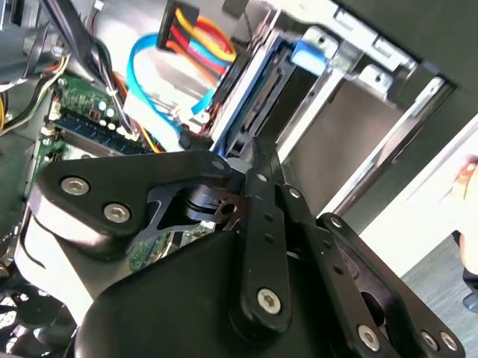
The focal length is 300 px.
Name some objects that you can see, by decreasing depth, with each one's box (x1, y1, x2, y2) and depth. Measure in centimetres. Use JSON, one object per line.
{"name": "green circuit board", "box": [130, 234, 169, 272], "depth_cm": 39.5}
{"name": "green circuit board", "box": [33, 134, 66, 182], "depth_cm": 32.5}
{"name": "green circuit board", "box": [58, 75, 118, 125], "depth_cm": 29.7}
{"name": "black memory slot", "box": [53, 110, 148, 156], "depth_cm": 29.2}
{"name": "black cable", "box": [52, 82, 63, 101], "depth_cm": 28.9}
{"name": "black cable", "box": [4, 75, 54, 130], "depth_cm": 28.3}
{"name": "black cable", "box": [230, 37, 251, 51], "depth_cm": 26.7}
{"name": "black cable", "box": [22, 23, 49, 79], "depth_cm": 21.1}

